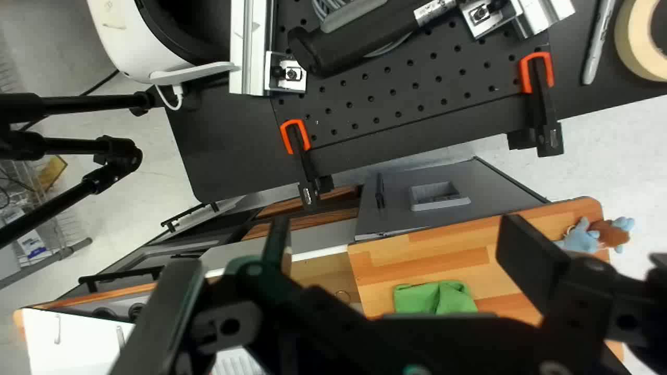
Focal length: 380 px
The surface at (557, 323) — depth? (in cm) That's 8.4 centimeters.
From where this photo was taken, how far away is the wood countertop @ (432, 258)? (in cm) Around 62.3 centimeters.
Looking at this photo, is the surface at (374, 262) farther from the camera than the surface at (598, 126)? no
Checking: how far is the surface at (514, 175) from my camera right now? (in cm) About 111.6 centimeters from the camera.
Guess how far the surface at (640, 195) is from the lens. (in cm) It's 107.8 centimeters away.
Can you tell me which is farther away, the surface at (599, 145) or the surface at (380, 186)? The surface at (599, 145).
